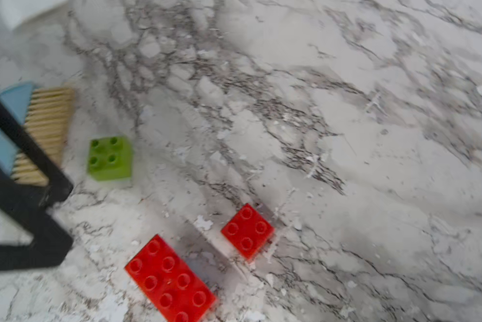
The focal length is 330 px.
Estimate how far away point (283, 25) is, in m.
0.38
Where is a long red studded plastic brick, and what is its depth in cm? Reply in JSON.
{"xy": [163, 276], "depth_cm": 22.9}
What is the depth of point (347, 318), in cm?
25.3
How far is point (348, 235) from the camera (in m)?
0.28
